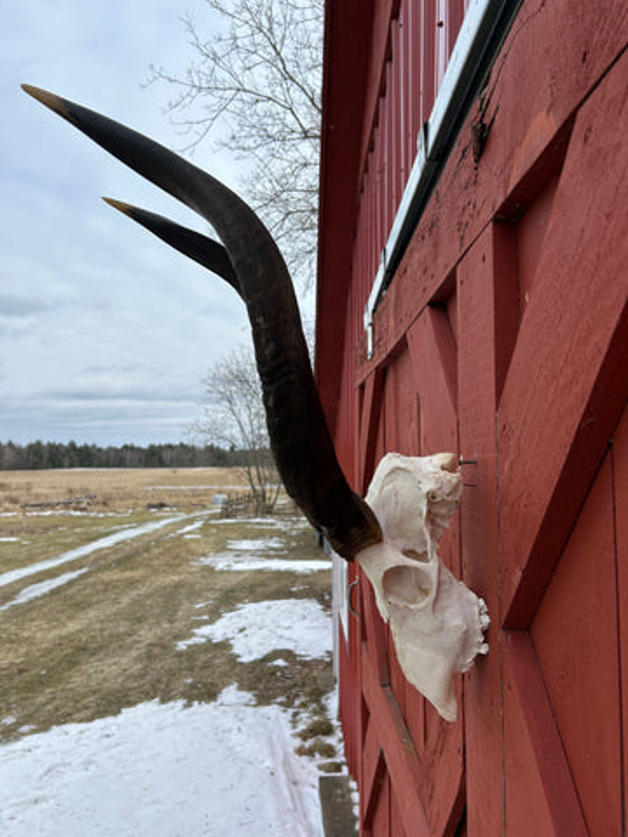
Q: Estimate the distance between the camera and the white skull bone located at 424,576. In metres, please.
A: 0.742 m
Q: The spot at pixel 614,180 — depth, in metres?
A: 0.469 m
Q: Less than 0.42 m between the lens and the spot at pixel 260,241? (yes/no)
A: no
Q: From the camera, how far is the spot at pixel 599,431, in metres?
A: 0.510 m
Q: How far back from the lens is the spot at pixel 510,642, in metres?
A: 0.645 m
